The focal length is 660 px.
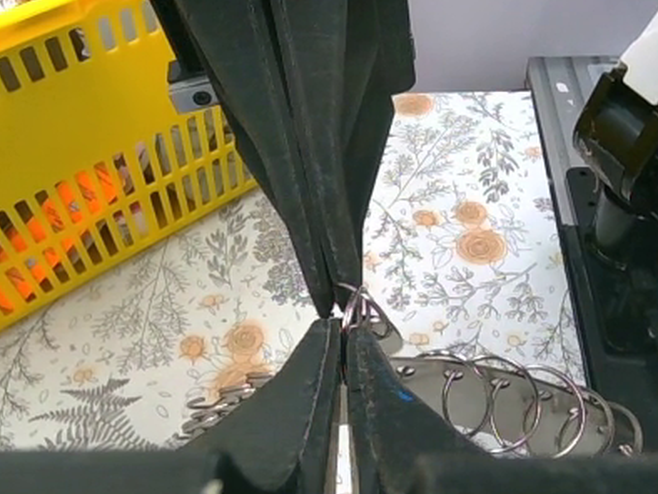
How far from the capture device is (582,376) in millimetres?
438

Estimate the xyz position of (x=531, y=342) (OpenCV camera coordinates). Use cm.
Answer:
(14.5, 6.8, 46.1)

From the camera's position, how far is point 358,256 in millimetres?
158

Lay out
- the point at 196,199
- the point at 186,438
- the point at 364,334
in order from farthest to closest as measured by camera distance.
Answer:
the point at 196,199 > the point at 186,438 > the point at 364,334

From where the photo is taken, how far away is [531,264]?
512 millimetres

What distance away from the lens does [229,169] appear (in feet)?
1.86

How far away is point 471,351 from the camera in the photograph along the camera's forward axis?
0.46 m

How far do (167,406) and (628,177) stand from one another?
1.120 feet

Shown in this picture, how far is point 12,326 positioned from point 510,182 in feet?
1.43

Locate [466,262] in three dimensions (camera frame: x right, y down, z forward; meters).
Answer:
(0.110, 0.013, 0.521)

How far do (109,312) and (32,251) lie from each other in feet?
0.25

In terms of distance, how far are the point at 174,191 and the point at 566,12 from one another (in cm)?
44.6

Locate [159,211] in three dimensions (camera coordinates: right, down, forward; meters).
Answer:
(-0.140, -0.030, 0.547)

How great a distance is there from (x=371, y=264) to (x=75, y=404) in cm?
24.3

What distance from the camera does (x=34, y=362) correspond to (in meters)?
0.49

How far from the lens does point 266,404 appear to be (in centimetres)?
9.4

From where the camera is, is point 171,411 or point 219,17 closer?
point 219,17

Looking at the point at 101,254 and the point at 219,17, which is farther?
the point at 101,254

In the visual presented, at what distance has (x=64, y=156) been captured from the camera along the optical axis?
0.45 m

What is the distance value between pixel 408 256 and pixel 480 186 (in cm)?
10.8

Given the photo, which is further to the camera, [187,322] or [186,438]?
[187,322]

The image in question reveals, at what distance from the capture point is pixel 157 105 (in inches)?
18.85

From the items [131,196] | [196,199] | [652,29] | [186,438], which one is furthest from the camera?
[196,199]
